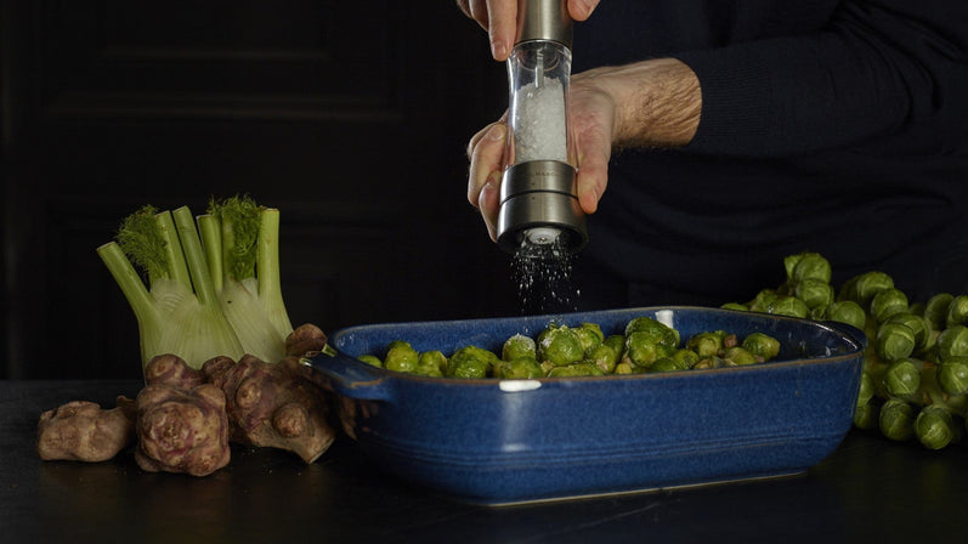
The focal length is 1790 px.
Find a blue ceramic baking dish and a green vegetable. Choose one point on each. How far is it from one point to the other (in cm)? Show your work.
Blue ceramic baking dish: pixel (596, 409), depth ~ 108.8 cm
Green vegetable: pixel (202, 281), depth ~ 138.4 cm
Gap in the image plane ~ 30.4 cm
Depth gap = 138.4 - 108.8 = 29.6 cm
Distance = sqrt(gap in the image plane**2 + depth gap**2) = sqrt(30.4**2 + 29.6**2) = 42.4 cm
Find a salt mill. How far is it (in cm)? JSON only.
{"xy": [539, 125], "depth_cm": 122.5}
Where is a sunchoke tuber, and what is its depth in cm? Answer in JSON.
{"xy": [85, 431], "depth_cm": 117.6}
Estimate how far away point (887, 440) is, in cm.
125.2
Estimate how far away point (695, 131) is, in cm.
157.6
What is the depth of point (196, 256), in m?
1.386
